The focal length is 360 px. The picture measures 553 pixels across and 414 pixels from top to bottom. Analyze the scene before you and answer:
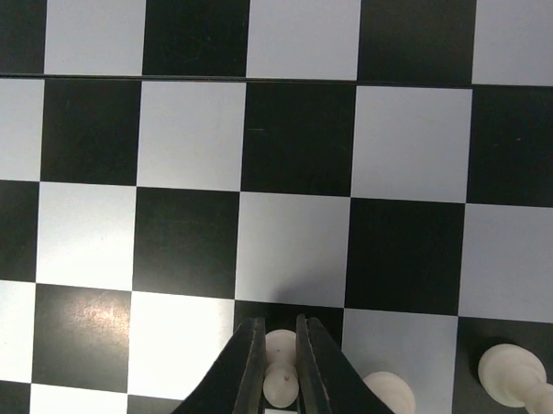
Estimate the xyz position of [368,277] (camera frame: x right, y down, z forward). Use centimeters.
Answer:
(2.6, 2.0, 10.1)

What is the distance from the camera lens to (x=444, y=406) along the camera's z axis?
10.0 cm

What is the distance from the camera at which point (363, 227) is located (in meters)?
0.101

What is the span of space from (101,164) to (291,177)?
58 millimetres

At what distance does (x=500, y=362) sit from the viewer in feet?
0.306

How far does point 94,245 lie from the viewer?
0.108 m

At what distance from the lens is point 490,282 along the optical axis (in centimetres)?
9.9

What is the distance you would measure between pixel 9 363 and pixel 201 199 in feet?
0.265

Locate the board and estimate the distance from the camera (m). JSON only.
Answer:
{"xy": [294, 238], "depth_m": 0.103}

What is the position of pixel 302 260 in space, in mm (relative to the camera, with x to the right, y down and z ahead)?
(7, 15, 103)

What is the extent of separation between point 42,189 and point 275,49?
0.083 meters

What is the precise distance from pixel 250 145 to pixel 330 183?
0.084ft

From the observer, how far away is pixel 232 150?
104 mm

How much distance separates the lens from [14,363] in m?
0.110

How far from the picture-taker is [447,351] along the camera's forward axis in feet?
0.326

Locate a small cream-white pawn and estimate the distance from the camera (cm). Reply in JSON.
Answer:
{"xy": [280, 383], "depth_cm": 8.0}
